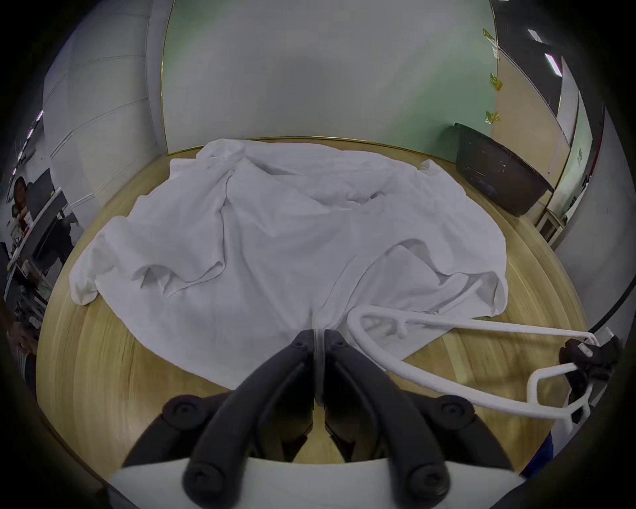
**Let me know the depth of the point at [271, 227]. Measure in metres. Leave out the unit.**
0.185

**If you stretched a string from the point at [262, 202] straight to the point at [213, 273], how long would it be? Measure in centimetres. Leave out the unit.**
8.9

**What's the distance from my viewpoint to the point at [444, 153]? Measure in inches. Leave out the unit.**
20.3

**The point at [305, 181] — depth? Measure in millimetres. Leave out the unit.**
225

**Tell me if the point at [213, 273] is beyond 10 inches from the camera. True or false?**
False

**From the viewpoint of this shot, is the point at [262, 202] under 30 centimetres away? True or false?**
True

